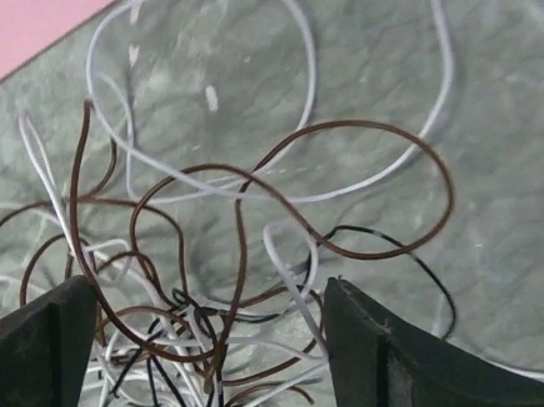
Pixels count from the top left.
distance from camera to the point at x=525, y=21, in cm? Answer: 16.0 centimeters
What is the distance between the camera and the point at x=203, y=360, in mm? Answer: 209 millimeters
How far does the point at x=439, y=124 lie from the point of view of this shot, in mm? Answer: 172 millimeters
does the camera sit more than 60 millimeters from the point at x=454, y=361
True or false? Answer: true
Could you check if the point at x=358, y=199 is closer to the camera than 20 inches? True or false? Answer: true
